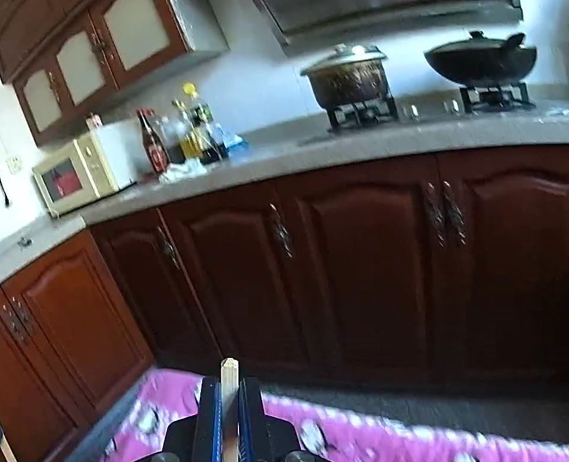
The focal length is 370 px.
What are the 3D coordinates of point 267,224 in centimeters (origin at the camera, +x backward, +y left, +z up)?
(-97.8, 4.5, 1.7)

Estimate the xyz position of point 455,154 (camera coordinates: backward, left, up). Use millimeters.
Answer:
(-724, -370, 175)

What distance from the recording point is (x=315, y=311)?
1.04 m

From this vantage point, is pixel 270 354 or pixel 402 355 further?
pixel 270 354

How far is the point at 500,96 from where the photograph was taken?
0.84 metres

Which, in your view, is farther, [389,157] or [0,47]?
[0,47]

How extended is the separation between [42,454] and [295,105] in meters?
1.62

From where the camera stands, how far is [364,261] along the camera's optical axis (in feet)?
3.01

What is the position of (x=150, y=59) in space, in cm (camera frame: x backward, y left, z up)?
(-118.0, 45.4, 64.9)

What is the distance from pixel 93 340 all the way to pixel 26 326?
294mm

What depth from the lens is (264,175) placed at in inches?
35.59

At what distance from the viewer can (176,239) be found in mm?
1120

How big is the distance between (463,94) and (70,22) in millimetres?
1482

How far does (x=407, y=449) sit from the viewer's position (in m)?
0.33

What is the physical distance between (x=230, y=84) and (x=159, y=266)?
798 millimetres

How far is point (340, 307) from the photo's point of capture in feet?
3.30

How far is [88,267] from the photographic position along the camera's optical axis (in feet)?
4.04

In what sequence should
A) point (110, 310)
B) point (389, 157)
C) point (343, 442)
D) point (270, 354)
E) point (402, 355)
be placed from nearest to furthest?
point (343, 442) < point (389, 157) < point (402, 355) < point (270, 354) < point (110, 310)

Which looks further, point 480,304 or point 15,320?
point 15,320

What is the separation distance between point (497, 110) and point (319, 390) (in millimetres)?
1021

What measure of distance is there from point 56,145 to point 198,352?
1.35m

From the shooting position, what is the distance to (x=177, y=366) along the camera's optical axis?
143.5 cm

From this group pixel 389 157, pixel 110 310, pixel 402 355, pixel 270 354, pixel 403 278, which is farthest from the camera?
pixel 110 310
